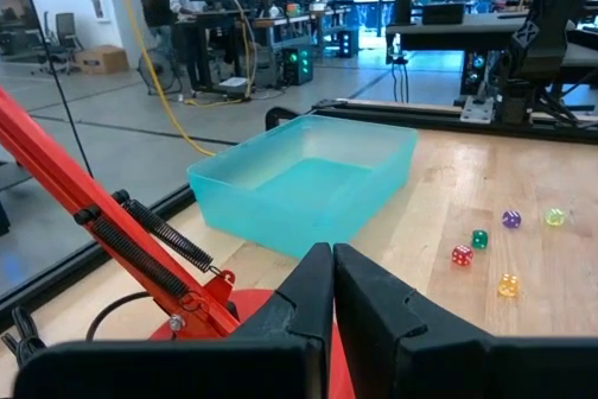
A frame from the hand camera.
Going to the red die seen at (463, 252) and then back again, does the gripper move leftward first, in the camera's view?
No
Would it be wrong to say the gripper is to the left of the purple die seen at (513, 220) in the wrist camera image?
No
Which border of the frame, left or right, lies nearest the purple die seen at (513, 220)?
Right
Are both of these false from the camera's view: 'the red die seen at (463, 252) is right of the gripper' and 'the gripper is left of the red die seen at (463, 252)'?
No
